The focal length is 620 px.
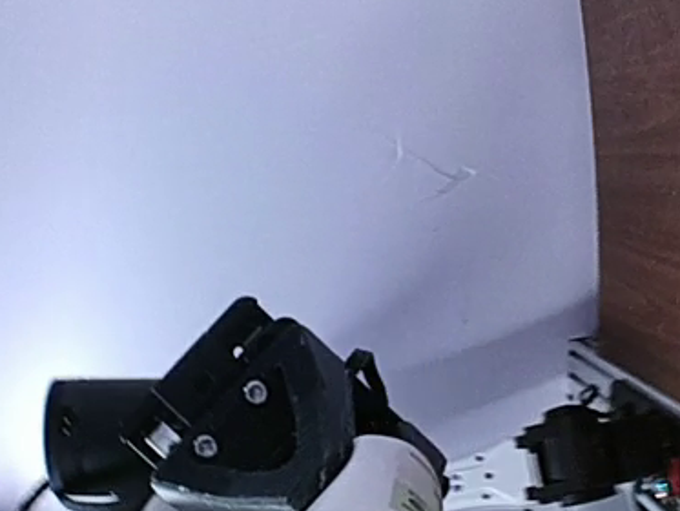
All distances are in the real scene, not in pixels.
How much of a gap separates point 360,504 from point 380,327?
1.998 ft

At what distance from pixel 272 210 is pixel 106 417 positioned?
453mm

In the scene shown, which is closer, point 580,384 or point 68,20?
point 68,20

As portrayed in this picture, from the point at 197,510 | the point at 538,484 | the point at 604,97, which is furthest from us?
the point at 604,97

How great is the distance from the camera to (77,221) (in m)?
0.658

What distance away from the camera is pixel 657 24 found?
1.594 feet

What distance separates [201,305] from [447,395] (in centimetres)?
30.9

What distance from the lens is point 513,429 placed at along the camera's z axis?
74.0 cm

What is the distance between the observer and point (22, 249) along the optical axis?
0.655 meters

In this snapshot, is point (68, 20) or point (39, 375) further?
point (39, 375)

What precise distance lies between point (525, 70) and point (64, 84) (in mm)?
530

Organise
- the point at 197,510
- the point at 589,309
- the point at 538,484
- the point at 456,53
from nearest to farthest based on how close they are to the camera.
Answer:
1. the point at 197,510
2. the point at 538,484
3. the point at 456,53
4. the point at 589,309

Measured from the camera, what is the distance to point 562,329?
2.382 ft

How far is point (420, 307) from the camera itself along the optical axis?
0.707 metres

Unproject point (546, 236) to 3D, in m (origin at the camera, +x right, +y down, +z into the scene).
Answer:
(0.244, -0.024, 0.708)

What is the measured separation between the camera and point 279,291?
0.690 metres

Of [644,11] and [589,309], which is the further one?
[589,309]

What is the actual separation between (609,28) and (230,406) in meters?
0.576

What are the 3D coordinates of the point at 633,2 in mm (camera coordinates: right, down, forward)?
(281, -246, 517)

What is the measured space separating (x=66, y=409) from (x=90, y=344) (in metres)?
0.472

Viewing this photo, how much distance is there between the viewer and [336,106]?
0.670 m

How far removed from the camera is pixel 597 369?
0.666 m

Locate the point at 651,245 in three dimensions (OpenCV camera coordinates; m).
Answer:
(0.299, -0.012, 0.544)
